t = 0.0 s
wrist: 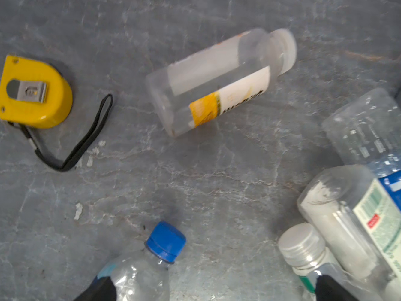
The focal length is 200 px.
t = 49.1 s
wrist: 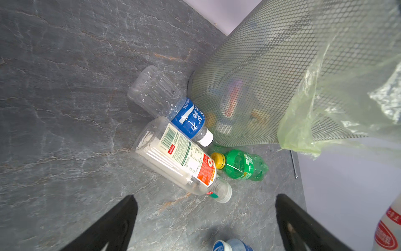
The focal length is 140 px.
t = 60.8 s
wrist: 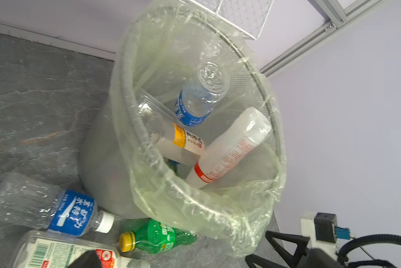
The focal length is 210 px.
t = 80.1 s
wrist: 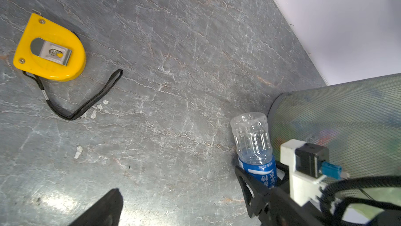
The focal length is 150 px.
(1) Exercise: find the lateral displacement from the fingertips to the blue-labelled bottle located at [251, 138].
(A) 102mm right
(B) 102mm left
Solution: A
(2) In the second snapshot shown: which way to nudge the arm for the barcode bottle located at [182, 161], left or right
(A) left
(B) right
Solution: A
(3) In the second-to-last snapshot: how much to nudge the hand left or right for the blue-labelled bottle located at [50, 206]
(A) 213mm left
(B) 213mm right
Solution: A
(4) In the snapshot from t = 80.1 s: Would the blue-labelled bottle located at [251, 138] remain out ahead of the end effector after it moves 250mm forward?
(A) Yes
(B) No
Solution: B
